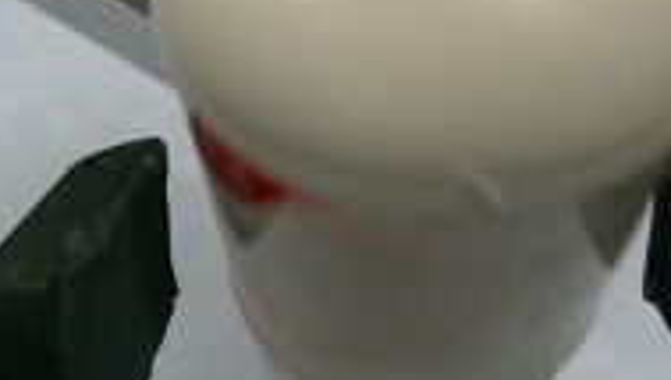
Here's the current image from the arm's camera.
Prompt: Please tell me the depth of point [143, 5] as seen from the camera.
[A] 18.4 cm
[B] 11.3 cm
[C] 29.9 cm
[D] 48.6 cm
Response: [C]

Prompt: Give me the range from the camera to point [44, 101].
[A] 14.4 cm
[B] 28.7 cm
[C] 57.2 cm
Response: [B]

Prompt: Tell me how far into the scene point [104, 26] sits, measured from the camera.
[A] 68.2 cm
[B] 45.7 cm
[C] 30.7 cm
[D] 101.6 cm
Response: [C]

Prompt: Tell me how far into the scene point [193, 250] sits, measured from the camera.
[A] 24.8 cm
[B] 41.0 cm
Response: [A]

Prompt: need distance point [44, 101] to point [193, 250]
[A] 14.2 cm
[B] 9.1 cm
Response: [B]

